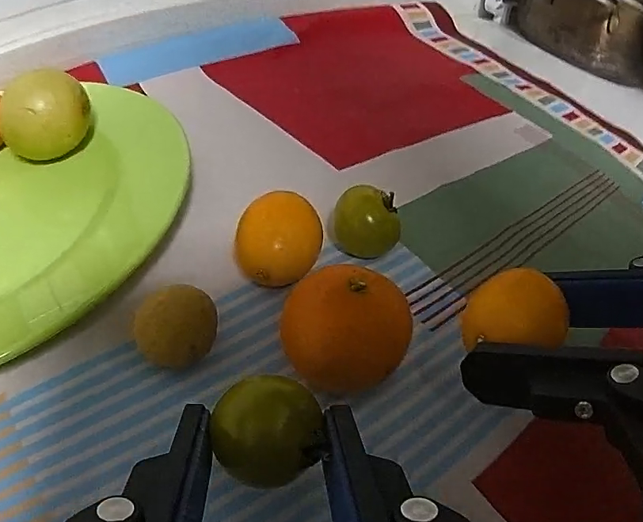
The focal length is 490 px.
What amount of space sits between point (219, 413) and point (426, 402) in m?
0.077

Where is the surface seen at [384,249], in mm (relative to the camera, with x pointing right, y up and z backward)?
(25, 5, -194)

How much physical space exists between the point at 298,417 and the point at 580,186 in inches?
9.86

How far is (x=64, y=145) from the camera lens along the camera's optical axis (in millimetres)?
211

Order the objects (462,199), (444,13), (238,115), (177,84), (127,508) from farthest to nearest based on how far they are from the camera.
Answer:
(444,13) → (177,84) → (238,115) → (462,199) → (127,508)

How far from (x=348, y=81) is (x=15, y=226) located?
0.235 meters

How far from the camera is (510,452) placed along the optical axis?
14.4 cm

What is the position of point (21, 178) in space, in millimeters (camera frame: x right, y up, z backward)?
(-148, 44, -208)

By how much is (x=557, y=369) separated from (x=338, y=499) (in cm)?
6.2

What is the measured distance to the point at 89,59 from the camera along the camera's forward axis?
0.295m

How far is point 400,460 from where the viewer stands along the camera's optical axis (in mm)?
139

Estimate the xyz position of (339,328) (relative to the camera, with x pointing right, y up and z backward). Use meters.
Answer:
(0.005, -0.019, -0.136)

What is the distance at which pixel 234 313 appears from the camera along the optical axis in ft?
0.565

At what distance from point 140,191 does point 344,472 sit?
0.149 meters

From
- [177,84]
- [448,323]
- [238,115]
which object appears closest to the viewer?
[448,323]

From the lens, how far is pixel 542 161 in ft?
0.935

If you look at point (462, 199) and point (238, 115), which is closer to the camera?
point (462, 199)

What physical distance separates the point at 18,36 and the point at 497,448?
0.358 meters

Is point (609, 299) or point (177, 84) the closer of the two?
point (609, 299)

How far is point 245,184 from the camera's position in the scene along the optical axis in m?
0.228

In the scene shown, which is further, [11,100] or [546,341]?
[11,100]

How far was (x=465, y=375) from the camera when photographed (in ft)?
0.423

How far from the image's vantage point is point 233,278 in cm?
18.4
